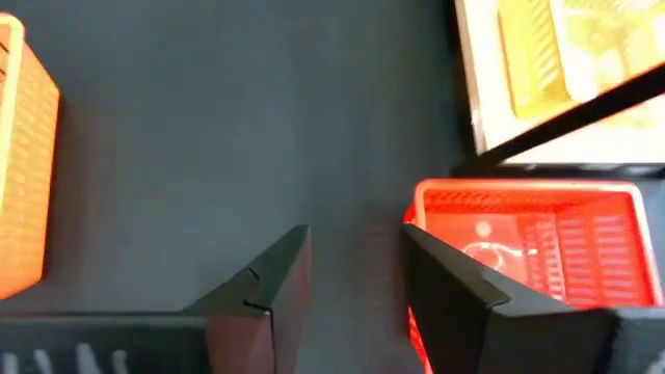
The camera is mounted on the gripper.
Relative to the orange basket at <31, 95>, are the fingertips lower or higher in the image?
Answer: lower
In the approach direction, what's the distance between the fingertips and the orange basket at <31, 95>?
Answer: 3.8 in
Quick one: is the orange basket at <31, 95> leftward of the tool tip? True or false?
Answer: true
